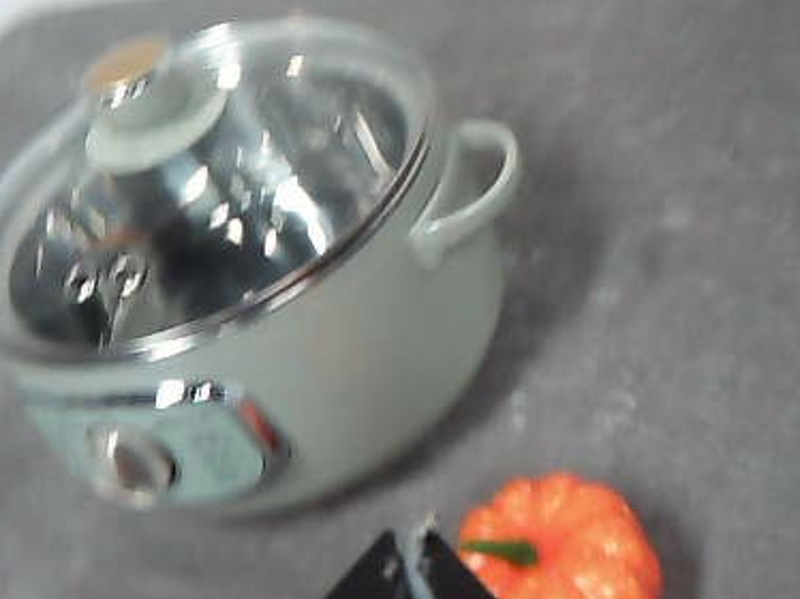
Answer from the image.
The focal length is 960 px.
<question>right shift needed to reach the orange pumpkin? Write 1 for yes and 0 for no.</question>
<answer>1</answer>
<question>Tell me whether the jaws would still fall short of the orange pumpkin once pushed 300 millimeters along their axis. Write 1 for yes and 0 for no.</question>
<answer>0</answer>
